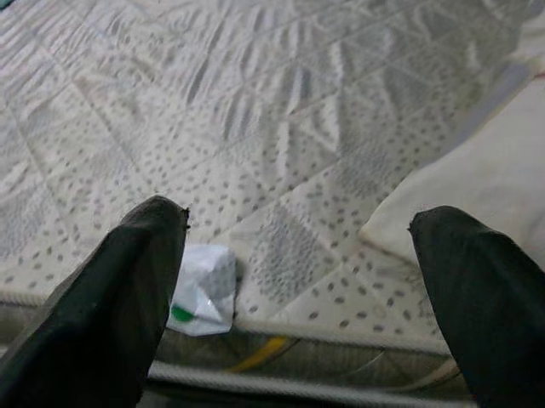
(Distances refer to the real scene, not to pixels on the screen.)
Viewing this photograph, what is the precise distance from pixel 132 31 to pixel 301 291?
1.945ft

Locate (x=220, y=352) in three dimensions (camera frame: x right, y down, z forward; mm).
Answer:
(-45, 134, 316)

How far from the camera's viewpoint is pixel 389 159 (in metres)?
0.411

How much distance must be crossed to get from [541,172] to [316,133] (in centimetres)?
24.4

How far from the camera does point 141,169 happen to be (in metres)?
0.432

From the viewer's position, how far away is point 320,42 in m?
0.573

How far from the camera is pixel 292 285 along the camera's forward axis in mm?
328

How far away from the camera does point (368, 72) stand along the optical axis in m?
0.514

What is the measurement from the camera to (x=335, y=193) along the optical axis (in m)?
0.387

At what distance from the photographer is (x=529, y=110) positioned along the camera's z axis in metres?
0.288

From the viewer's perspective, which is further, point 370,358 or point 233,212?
point 233,212

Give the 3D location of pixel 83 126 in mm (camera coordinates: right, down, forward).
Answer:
(-266, -113, 492)

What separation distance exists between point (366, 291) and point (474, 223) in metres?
0.253

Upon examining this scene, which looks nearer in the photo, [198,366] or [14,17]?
[198,366]

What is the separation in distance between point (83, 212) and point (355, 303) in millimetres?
316

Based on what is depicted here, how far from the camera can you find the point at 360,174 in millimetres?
400

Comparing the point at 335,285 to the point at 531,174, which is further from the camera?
the point at 335,285

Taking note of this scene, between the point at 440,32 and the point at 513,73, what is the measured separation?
279 mm

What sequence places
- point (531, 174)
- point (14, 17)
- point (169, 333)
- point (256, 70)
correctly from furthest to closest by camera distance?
point (14, 17) > point (256, 70) > point (169, 333) > point (531, 174)

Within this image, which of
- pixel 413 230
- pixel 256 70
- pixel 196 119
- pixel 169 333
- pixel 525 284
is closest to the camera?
pixel 525 284

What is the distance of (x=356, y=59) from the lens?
21.14 inches

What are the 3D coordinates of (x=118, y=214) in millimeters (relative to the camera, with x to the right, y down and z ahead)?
(-173, 11, 394)

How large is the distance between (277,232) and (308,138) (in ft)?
0.469
